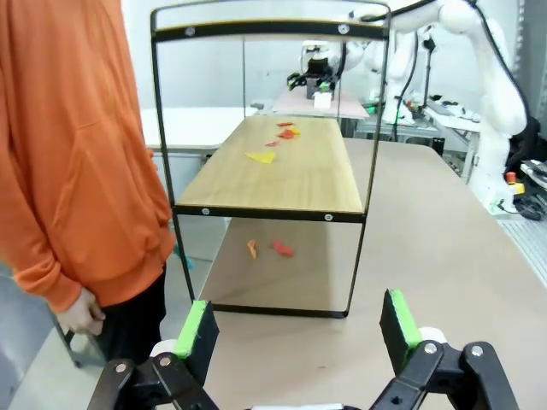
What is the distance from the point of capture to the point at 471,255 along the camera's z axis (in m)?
0.490

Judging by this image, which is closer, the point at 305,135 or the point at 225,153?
the point at 225,153

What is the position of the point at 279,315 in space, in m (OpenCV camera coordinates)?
(-0.001, 0.125, 0.393)

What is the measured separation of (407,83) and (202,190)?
5.901 feet

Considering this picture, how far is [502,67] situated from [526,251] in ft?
1.742

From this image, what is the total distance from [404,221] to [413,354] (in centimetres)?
54.2

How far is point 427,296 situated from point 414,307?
0.034 meters

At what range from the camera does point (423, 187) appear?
0.726 meters

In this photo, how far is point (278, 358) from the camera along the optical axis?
33.4 centimetres

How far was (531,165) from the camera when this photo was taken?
1.029m

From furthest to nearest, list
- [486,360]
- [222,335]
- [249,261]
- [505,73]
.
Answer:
1. [505,73]
2. [249,261]
3. [222,335]
4. [486,360]

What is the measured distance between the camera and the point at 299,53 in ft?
9.785

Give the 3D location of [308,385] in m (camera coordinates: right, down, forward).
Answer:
(0.031, 0.179, 0.302)

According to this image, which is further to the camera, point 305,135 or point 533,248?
point 533,248

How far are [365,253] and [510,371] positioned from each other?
0.994ft

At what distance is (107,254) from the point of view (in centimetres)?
42.9

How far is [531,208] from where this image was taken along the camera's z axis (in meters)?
0.882

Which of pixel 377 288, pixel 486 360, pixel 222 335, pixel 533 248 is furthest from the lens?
pixel 533 248

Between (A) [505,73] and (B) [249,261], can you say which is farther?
(A) [505,73]

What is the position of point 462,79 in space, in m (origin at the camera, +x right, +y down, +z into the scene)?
(2.022, -1.567, 2.745)

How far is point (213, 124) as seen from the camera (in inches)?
47.23

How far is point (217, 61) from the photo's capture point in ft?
9.991

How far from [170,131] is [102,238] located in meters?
0.822
